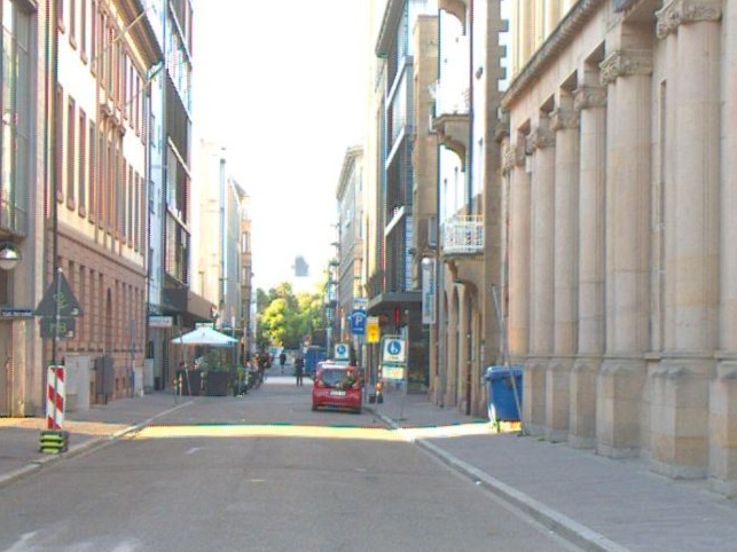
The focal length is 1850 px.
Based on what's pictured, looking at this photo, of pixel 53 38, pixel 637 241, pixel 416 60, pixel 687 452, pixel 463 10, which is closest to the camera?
pixel 687 452

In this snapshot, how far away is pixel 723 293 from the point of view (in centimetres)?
2355

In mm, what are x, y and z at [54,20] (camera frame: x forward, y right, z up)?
(48090, -8124, 6308)

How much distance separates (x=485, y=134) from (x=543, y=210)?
12.1 metres

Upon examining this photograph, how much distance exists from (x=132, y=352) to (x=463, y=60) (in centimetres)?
2027

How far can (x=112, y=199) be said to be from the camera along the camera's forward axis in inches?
2518

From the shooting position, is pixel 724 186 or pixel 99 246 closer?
pixel 724 186

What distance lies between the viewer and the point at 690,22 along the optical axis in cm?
2376

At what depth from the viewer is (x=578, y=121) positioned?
34893mm

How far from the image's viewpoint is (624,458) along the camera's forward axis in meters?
25.9

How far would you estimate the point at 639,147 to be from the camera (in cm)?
2815

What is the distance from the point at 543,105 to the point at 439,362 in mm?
30462

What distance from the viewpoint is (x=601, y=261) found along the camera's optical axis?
3179 centimetres

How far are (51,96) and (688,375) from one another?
2786 cm

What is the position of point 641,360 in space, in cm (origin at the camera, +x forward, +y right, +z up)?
(2793, 412, -122)

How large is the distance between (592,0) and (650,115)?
306 cm

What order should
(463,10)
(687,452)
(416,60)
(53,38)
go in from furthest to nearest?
1. (416,60)
2. (463,10)
3. (53,38)
4. (687,452)

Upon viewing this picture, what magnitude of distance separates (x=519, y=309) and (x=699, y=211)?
18.0 m

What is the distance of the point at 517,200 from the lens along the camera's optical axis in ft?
137

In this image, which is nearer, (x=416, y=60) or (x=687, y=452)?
(x=687, y=452)

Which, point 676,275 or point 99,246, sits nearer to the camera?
point 676,275

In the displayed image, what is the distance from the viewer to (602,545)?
1538 centimetres

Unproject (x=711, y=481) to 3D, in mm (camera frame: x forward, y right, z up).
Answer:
(20871, 3877, -2225)
